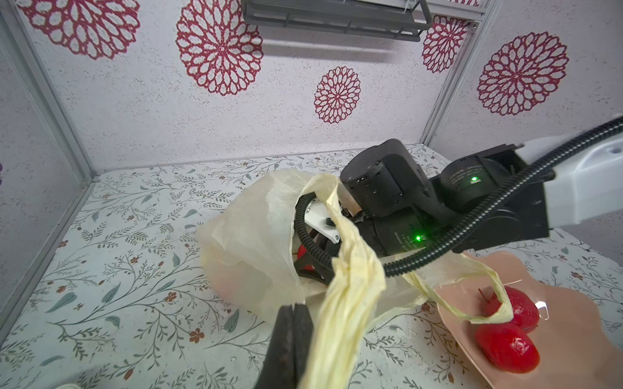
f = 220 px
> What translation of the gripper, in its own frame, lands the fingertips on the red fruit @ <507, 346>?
right by 10.6 inches, down by 7.9 inches, forward by 4.0 inches
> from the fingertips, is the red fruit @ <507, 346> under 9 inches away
no
